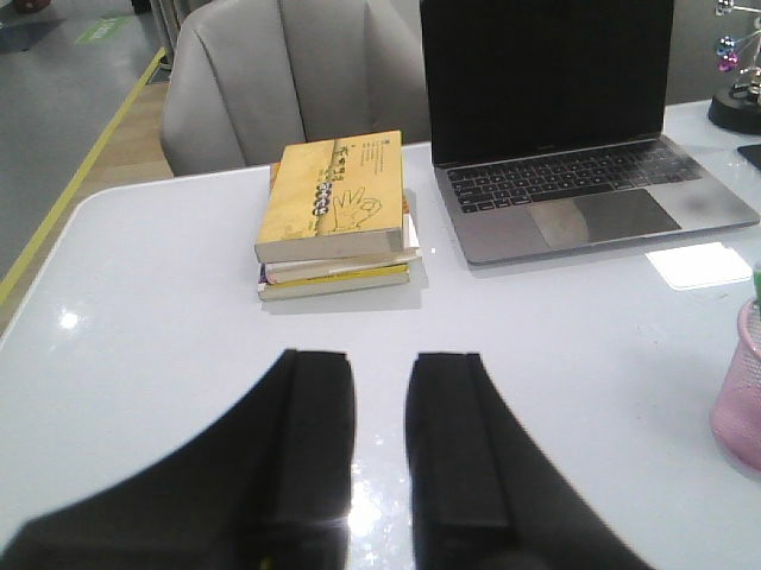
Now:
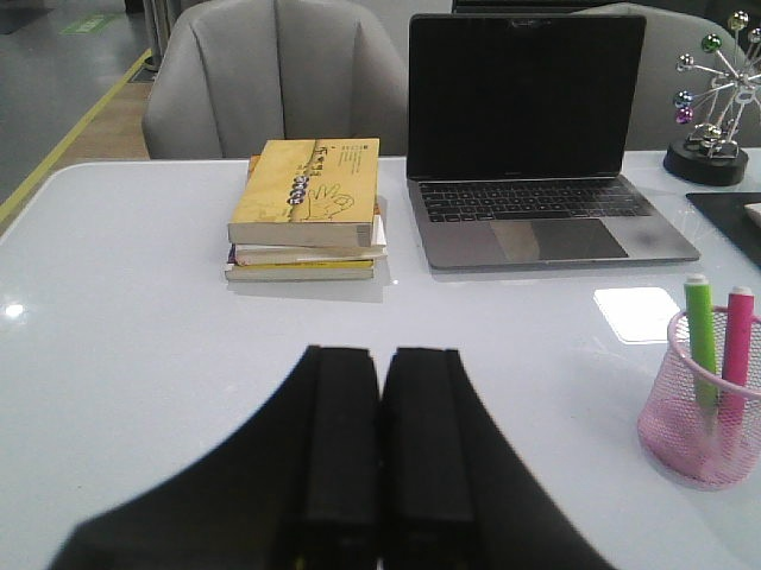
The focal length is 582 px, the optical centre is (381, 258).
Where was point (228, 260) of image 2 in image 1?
[260, 280]
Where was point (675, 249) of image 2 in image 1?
[732, 214]
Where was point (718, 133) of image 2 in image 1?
out of view
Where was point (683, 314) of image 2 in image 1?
[753, 302]
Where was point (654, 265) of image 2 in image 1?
[710, 234]
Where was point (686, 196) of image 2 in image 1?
[737, 150]
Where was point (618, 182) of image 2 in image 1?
[661, 143]
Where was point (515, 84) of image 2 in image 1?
[539, 53]
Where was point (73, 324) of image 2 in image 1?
[114, 365]
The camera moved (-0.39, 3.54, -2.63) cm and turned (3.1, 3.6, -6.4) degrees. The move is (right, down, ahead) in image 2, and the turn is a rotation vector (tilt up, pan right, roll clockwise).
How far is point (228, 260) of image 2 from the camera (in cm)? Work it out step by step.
Same point in image 1: (260, 280)
Lens distortion: small
With the camera's turn undone = (260, 280) rotated by (-3.1, -3.6, 6.4) degrees = (217, 296)
Disparity in y = 296 - 260 = 36 px
Pixels from centre = 296 - 258 = 38 px
Depth = (focal length * move down - pixels from centre * move ahead) / disparity = (582 * 3.54 - 38 * (-2.63)) / 36 = (2060.28 - (-99.94)) / 36 = 2160.22 / 36 = 60.0 cm
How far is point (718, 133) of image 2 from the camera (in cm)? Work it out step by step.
Same point in image 1: out of view, so can't triangulate
Estimated depth ≈ 80.8 cm
